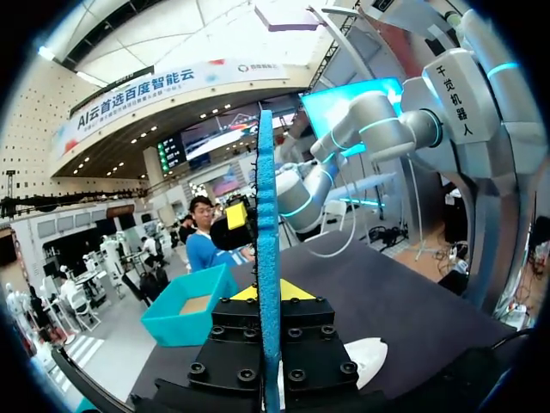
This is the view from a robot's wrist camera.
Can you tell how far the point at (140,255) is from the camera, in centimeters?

Roughly 429.3 cm.

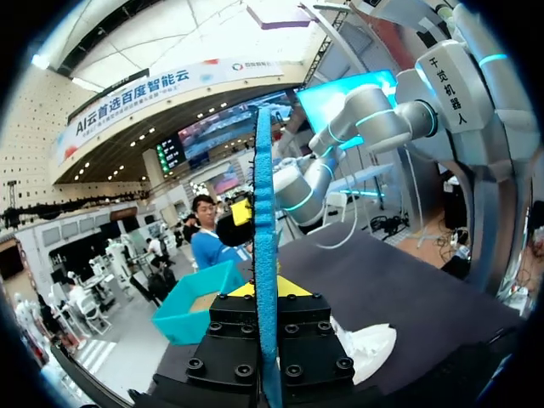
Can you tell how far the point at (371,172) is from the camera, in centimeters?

Roughly 237.9 cm.

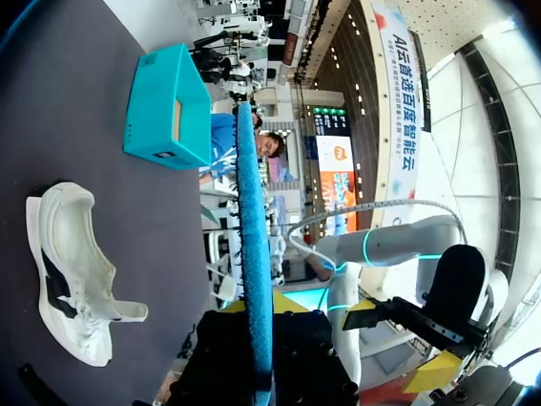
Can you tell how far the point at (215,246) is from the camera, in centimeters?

Roughly 318.4 cm.

